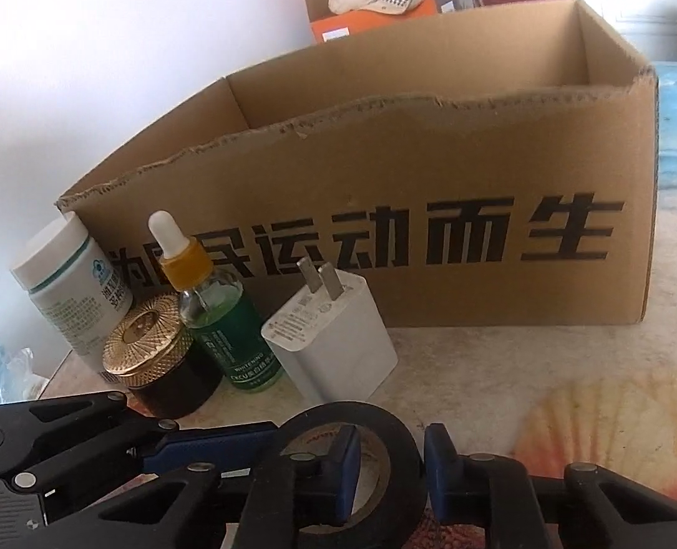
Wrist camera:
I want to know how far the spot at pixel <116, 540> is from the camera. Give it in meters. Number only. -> 0.057
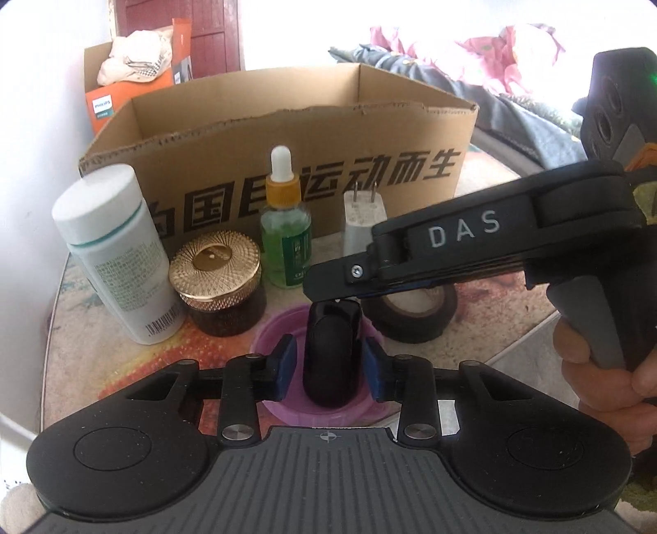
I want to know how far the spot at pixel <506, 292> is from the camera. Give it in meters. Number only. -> 0.215
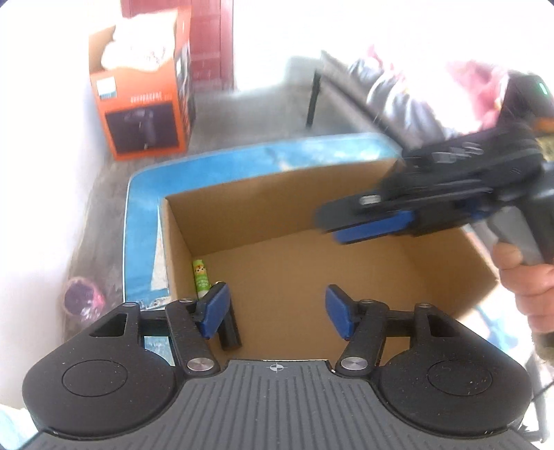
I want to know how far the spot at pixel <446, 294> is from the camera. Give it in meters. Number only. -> 0.276
